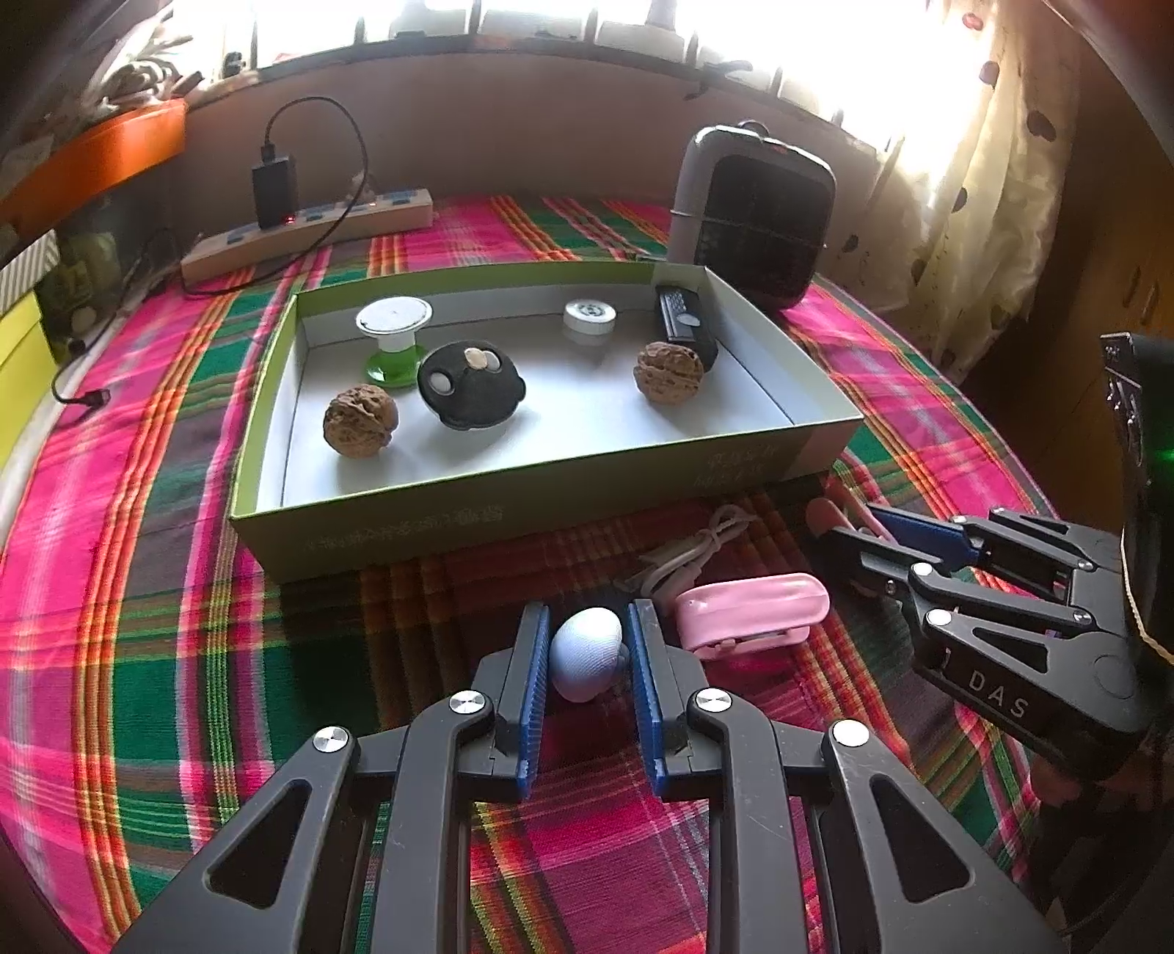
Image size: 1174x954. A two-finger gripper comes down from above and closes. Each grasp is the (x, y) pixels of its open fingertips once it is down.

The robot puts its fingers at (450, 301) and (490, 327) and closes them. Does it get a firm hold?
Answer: Yes

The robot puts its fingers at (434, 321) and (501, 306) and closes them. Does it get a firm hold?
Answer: No

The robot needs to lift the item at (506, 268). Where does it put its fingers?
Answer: [[254, 385], [338, 380]]

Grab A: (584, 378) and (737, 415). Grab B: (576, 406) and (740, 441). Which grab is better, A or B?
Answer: A

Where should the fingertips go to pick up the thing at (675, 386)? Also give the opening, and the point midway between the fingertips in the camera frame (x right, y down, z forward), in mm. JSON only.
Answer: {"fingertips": [[605, 376], [719, 405]], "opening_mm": 56, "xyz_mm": [36, -51, 206]}

